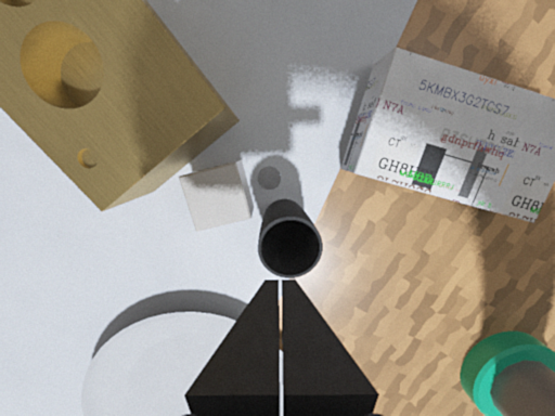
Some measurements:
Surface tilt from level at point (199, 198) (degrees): 0
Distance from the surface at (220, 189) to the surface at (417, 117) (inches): 5.6
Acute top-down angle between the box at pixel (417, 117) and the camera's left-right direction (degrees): 15
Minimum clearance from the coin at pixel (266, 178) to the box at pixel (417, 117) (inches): 2.0
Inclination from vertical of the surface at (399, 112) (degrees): 90
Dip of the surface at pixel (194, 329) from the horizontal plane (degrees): 23
